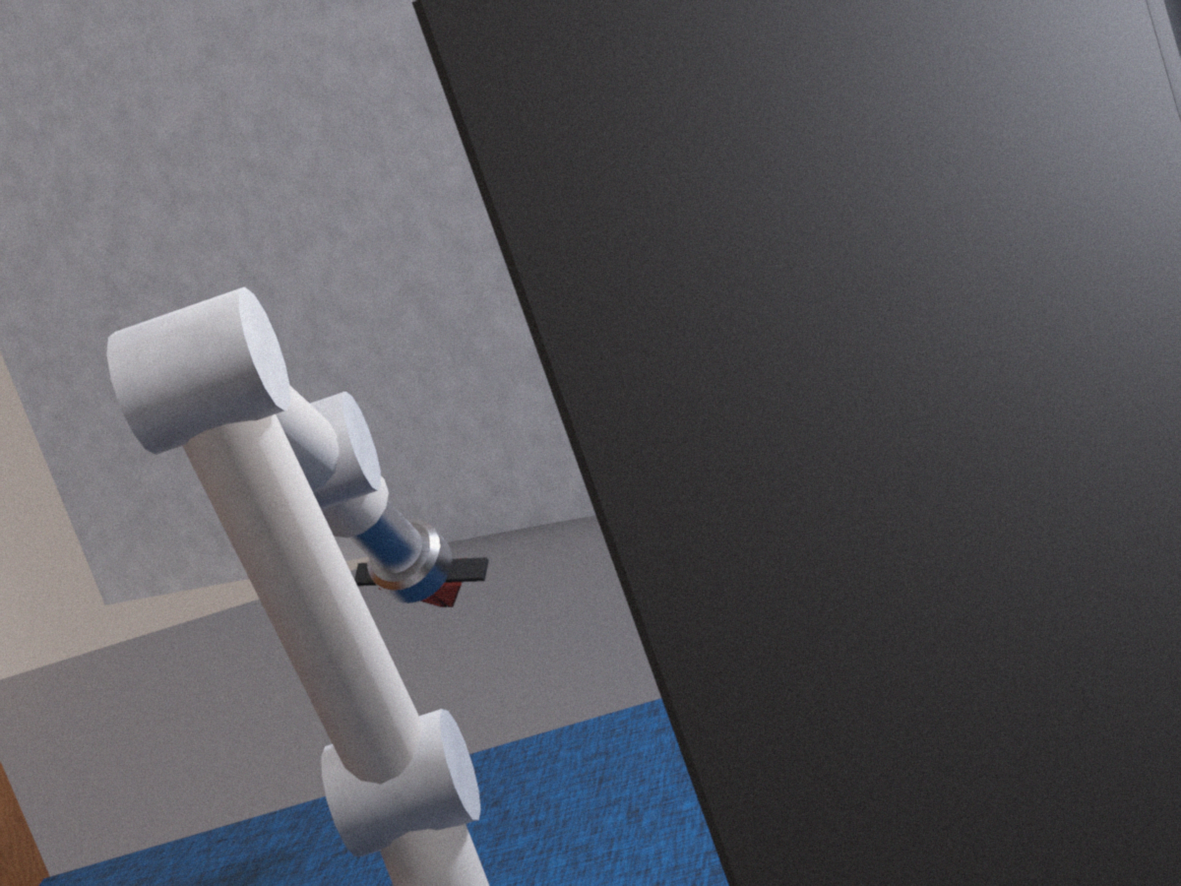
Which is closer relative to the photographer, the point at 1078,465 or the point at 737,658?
the point at 1078,465

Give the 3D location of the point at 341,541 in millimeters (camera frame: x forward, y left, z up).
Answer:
(6140, 698, -277)

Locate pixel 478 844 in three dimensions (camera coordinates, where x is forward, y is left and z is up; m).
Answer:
(1.715, 0.087, -0.313)

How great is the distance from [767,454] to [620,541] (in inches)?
2.91

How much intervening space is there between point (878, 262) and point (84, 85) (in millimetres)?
5472

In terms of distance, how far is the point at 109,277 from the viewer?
6.207 metres

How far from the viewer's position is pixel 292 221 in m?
5.821

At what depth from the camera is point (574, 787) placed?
69.40 inches

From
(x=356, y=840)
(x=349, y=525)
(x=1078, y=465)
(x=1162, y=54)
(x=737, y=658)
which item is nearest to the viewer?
(x=1162, y=54)

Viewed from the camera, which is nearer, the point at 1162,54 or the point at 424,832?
the point at 1162,54

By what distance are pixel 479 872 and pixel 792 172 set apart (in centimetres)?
75.5

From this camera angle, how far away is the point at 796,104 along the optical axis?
80.8 cm

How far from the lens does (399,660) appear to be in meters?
5.014

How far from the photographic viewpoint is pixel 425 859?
56.08 inches

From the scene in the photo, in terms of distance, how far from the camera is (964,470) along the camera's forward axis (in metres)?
0.832

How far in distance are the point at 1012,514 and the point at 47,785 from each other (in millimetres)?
4478

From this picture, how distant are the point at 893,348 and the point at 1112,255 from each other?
0.088m

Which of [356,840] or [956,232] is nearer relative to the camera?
[956,232]

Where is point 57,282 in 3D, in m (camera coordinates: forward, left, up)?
(6.311, 1.532, 0.463)

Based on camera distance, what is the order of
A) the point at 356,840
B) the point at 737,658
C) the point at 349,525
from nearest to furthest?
the point at 737,658 < the point at 356,840 < the point at 349,525

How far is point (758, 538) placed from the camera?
2.843 ft

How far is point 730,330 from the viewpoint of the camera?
2.766ft

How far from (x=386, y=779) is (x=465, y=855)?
0.265ft
